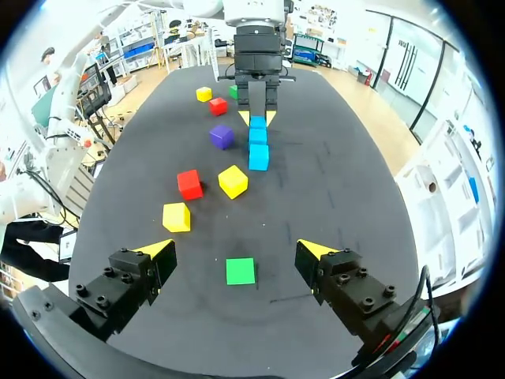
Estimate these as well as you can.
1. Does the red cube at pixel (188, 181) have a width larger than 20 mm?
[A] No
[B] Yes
B
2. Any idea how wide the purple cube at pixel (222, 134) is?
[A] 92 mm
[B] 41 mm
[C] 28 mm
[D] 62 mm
B
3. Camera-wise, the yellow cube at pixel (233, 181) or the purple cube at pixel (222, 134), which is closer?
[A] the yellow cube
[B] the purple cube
A
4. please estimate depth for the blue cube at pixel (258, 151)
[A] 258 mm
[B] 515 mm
A
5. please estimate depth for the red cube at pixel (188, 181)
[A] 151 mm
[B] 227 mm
B
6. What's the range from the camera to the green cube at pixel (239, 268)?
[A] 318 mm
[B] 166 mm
B
